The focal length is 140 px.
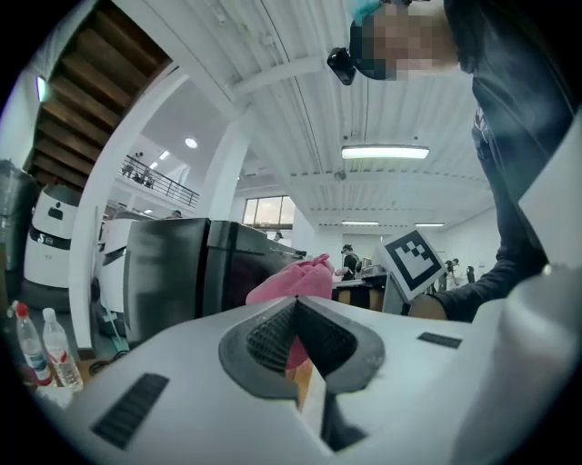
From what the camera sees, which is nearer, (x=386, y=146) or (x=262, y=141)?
(x=386, y=146)

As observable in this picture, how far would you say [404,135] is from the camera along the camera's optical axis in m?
1.39

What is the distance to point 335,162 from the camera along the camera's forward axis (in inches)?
89.11

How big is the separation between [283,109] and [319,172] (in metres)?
1.41

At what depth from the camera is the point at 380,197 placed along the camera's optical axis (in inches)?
125.53

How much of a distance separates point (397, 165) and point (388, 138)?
708mm

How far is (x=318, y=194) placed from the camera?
11.593 ft

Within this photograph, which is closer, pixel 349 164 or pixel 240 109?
pixel 240 109

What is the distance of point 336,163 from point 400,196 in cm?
210.1

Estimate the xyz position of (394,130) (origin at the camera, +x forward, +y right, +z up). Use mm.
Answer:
(1369, 1359, 1334)

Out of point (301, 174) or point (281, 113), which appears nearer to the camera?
point (281, 113)

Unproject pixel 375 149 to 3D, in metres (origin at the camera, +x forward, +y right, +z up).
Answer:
(1.425, 1.013, 0.990)

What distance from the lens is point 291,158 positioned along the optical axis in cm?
231.6

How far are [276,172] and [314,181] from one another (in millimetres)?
780

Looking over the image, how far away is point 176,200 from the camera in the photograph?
5054 mm

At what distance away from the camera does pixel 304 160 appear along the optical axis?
233.7 centimetres

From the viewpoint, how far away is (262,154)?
1.94 metres
